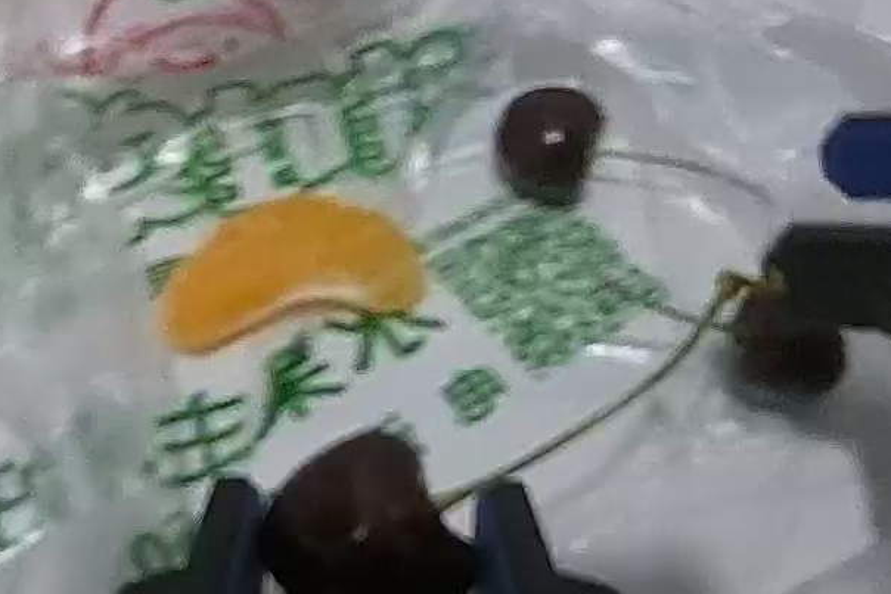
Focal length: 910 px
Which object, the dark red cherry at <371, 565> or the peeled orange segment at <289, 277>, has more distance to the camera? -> the peeled orange segment
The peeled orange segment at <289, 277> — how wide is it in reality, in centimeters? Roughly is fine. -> 3 centimeters
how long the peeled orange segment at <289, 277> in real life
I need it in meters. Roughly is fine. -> 0.06 meters
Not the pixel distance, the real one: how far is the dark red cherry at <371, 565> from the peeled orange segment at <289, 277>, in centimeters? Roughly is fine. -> 10 centimeters
